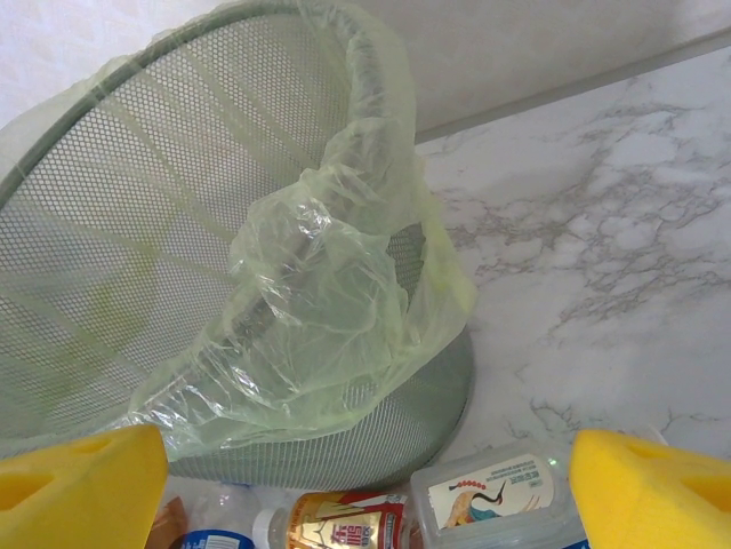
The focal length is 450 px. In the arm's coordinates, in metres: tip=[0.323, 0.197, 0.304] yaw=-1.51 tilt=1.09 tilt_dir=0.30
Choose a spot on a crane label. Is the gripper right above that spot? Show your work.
Crane label: at (491, 492)
Going straight down, the gripper lands at: (530, 540)
Gap right in the image ≈ -0.017 m
Gap up in the image ≈ 0.027 m
Image right, in the arm's axes = (cos(yaw), sin(yaw)) = (cos(-1.51), sin(-1.51)) = (0.061, -0.998)
Image up, in the arm's axes = (-sin(yaw), cos(yaw)) = (0.998, 0.061)
Move = gap right · image right + gap up · image up = -0.017 · (0.061, -0.998) + 0.027 · (0.998, 0.061) = (0.026, 0.019) m
Target = tip + move = (0.323, 0.197) + (0.026, 0.019) = (0.349, 0.216) m
Distance to move = √(0.026² + 0.019²) = 0.032 m
Lined up (within 0.02 m)? 0.032 ≥ 0.02, so no
